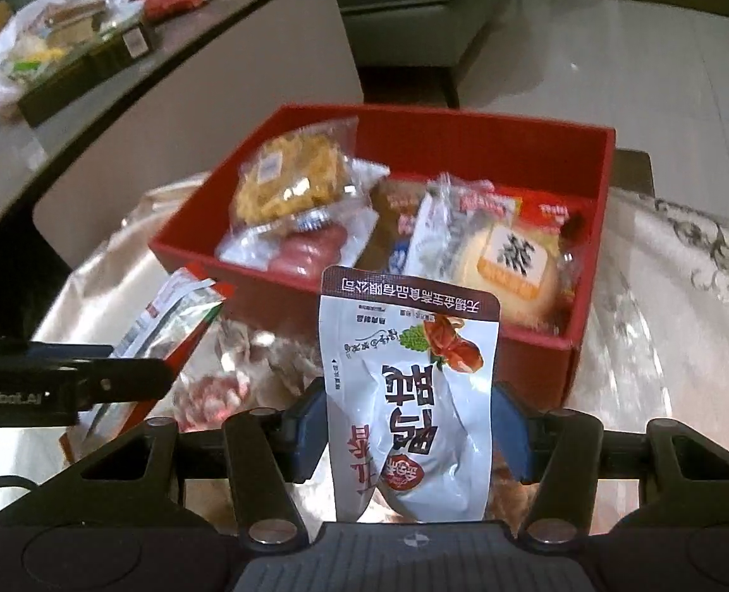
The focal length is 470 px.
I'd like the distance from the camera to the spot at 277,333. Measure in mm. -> Approx. 312 millimetres
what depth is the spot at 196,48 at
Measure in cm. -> Approx. 47.3 centimetres
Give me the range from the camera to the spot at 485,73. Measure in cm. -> Approx. 101.9 centimetres
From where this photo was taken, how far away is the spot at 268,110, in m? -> Approx. 0.616 metres
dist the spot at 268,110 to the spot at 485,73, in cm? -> Approx. 64.6 centimetres
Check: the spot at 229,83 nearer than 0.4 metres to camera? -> No
